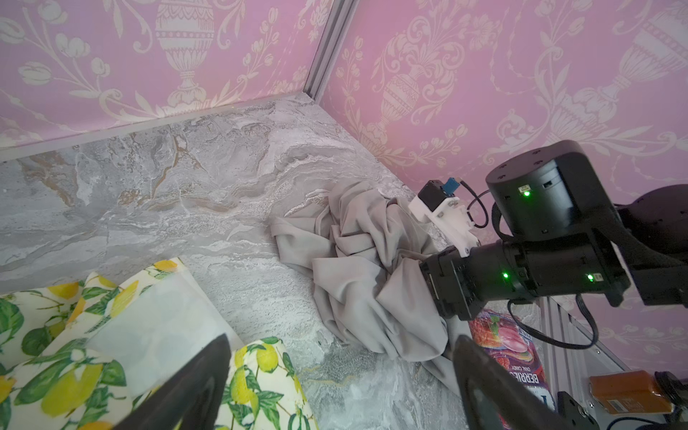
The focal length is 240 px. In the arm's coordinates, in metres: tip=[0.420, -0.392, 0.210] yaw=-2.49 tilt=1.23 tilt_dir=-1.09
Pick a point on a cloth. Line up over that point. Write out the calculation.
Cloth: pixel (359, 242)
Going straight down, the gripper lands at: (265, 395)
Error right in the image ≈ 0.087 m
Error up in the image ≈ 0.152 m
Image right, in the arm's axes = (cos(yaw), sin(yaw)) = (cos(-2.49), sin(-2.49)) = (-0.795, -0.606)
Image up, in the arm's axes = (-sin(yaw), cos(yaw)) = (0.606, -0.795)
Move = error right × image right + error up × image up = 0.087 × (-0.795, -0.606) + 0.152 × (0.606, -0.795) = (0.023, -0.174) m
New position = tip + move = (0.420, -0.392) + (0.023, -0.174) = (0.443, -0.566) m
Length of the move = √(0.023² + (-0.174)²) = 0.176 m
Lined up already (within 0.02 m)? 0.176 ≥ 0.02, so no
